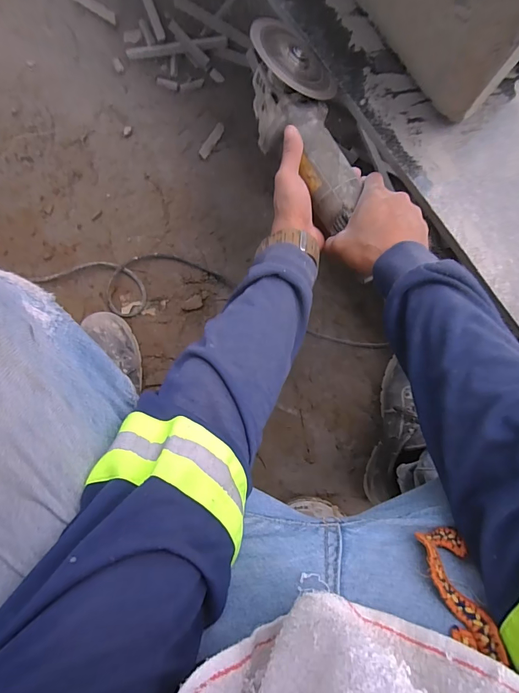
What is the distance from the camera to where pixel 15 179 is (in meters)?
0.681

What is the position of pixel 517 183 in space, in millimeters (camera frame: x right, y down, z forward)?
(289, -182, 415)

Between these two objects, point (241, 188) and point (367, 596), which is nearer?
point (367, 596)

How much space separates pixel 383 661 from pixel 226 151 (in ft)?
2.374

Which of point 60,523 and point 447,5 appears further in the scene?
point 447,5

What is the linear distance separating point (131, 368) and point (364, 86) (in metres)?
0.505

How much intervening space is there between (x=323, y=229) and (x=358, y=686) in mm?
394

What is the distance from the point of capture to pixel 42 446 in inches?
8.28

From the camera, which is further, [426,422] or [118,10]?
[118,10]

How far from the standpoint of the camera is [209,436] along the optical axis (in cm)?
25.7

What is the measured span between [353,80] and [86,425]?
0.447m

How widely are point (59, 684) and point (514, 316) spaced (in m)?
0.482

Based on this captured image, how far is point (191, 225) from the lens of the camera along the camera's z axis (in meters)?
0.679

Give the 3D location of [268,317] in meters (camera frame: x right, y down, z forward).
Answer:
(0.008, -0.025, 0.331)

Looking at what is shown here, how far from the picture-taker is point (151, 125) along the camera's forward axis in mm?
681

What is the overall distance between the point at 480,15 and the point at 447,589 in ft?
1.462

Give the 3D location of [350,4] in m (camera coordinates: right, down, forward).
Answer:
(0.102, -0.381, 0.419)

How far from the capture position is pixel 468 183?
416 millimetres

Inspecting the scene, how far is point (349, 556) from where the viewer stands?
0.274m

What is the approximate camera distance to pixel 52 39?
68.8 centimetres

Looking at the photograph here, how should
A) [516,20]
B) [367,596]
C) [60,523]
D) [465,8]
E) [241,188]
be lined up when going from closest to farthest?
[60,523] → [367,596] → [516,20] → [465,8] → [241,188]

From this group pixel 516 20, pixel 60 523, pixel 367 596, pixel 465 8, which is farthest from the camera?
pixel 465 8

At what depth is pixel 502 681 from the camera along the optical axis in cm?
17.3
